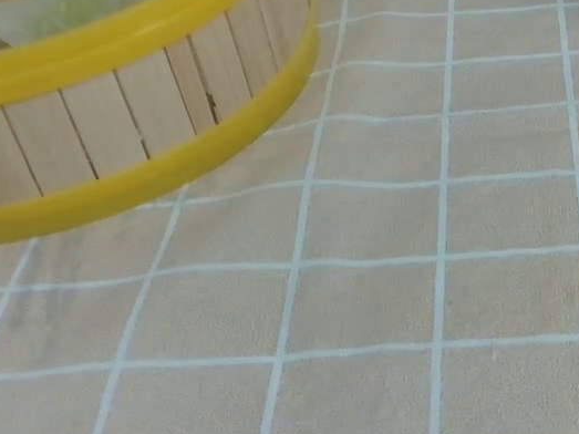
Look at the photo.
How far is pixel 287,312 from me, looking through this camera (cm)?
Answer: 32.7
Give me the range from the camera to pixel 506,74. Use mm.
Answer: 407
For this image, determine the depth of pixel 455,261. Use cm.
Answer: 32.8
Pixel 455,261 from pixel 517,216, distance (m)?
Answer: 0.030
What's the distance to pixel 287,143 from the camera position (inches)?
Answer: 15.8
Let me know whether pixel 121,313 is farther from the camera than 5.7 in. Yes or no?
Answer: yes
